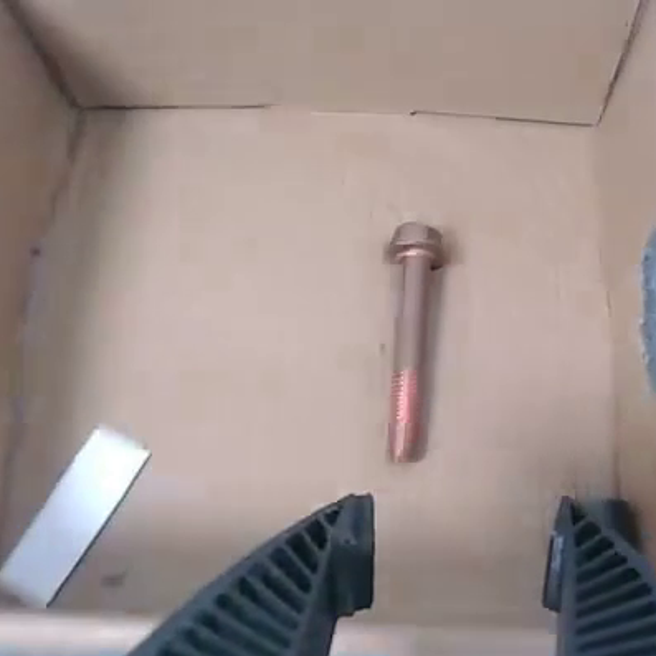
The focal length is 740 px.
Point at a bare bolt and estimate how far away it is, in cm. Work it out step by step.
Pixel: (412, 341)
Endpoints: (416, 223), (416, 458)
Size in the image = 458 - 223 = 235 px
Actual size ~ 7.2 cm
Depth = focal length * actual size / size in the image = 740 * 7.2 / 235 = 22.7 cm
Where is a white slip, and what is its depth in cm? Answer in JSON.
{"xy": [75, 514], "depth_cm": 21.0}
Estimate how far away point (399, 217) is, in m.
0.243
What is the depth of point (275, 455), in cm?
21.8
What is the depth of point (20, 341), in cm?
22.3
